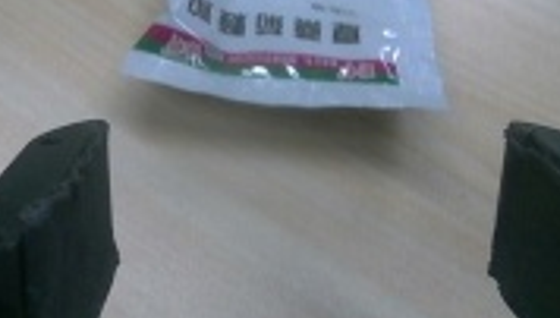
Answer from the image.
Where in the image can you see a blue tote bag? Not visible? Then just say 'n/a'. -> n/a
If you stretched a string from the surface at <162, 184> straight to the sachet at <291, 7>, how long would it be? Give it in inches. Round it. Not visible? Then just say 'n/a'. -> 2in
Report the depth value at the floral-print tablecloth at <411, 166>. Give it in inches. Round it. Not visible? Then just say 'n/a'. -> n/a
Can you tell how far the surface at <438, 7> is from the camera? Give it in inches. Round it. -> 7in
